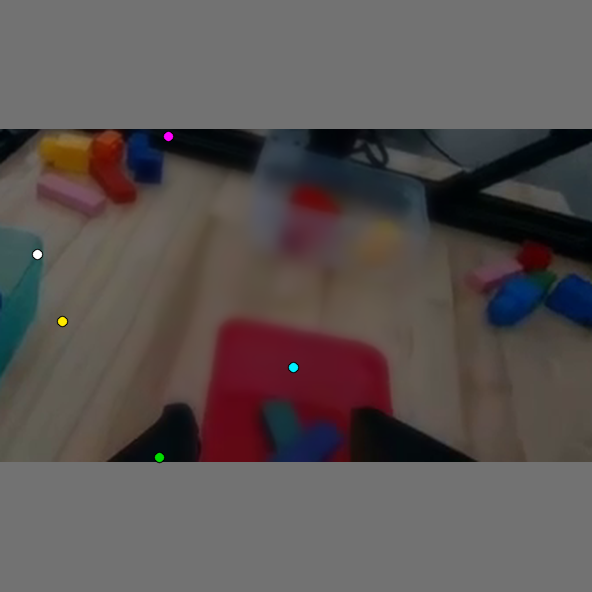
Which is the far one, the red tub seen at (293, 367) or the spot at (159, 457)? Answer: For the red tub seen at (293, 367) versus the spot at (159, 457), the deeper object is the red tub seen at (293, 367).
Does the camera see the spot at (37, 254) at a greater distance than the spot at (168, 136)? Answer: no
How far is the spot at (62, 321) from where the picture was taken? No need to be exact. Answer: The spot at (62, 321) lies at roughly 0.47 metres from the camera.
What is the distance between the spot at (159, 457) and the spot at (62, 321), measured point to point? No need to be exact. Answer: In the real scene, the spot at (159, 457) and the spot at (62, 321) are separated by 0.43 metres, point to point.
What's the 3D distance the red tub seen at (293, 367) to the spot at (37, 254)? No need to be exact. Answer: The direct distance between the red tub seen at (293, 367) and the spot at (37, 254) works out to 0.22 metres.
